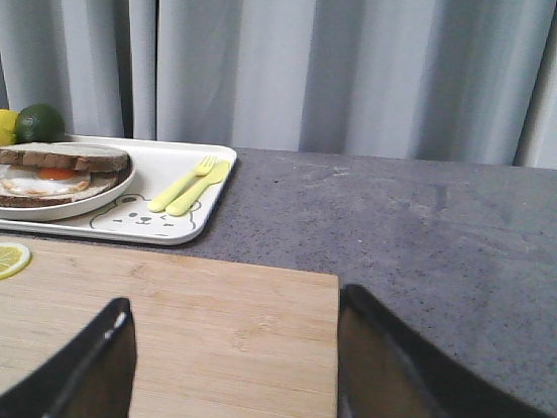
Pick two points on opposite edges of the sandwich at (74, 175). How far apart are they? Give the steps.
Real span ~ 14.1 cm
Edges: (3, 175), (127, 175)
Span in pixels = 127 - 3 = 124 px
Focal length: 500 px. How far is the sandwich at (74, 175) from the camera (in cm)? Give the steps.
Distance = focal length * real span / span in pixels = 500 * 14.1 / 124 = 56.9 cm
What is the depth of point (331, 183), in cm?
64.3
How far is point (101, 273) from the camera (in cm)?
43.0
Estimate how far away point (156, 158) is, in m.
0.703
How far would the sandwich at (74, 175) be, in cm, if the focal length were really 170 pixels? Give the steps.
Distance = focal length * real span / span in pixels = 170 * 14.1 / 124 = 19.3 cm
